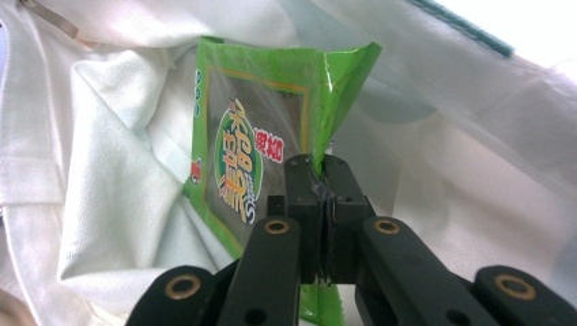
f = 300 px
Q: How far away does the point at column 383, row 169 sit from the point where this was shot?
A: 181 mm.
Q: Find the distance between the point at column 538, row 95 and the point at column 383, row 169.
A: 108 mm.
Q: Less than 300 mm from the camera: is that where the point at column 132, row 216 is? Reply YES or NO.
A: YES.
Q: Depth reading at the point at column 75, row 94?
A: 180 mm.
